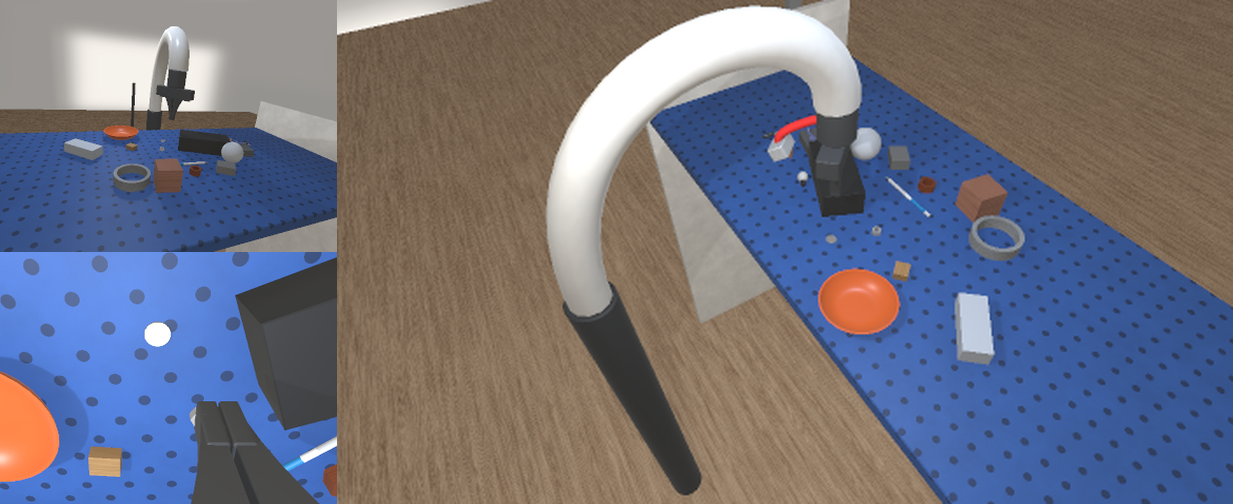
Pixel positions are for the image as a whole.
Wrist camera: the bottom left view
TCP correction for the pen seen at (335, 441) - 14 centimetres right, 11 centimetres down
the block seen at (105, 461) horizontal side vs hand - Left
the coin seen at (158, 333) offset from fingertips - 2 centimetres left, 0 centimetres up, 9 centimetres forward
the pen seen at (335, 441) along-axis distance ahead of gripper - 9 centimetres
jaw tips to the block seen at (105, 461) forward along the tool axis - 9 centimetres
